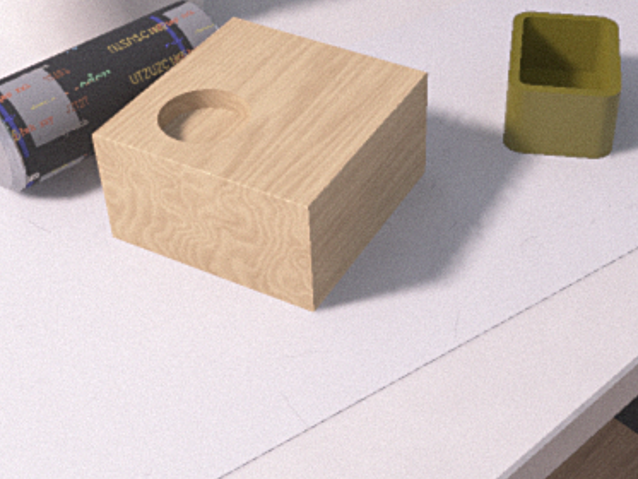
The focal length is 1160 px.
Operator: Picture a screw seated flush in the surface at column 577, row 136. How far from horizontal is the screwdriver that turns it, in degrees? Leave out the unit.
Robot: 0
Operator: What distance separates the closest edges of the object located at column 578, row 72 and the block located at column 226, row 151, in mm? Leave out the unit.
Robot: 48
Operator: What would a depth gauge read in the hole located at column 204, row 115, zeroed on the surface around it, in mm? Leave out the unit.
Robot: 11
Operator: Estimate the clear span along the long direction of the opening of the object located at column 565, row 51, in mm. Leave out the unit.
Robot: 68
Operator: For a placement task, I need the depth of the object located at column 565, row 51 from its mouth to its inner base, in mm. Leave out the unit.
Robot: 34
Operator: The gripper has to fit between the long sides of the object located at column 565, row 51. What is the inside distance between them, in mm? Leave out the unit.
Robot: 47
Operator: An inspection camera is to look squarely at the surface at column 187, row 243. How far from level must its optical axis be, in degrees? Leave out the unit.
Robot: 0
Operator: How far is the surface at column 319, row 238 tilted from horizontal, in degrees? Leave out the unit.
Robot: 90
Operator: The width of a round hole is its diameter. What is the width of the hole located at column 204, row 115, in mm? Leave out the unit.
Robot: 42
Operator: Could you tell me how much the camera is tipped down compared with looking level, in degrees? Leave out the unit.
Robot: 42
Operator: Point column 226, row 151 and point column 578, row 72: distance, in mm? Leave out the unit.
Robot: 238
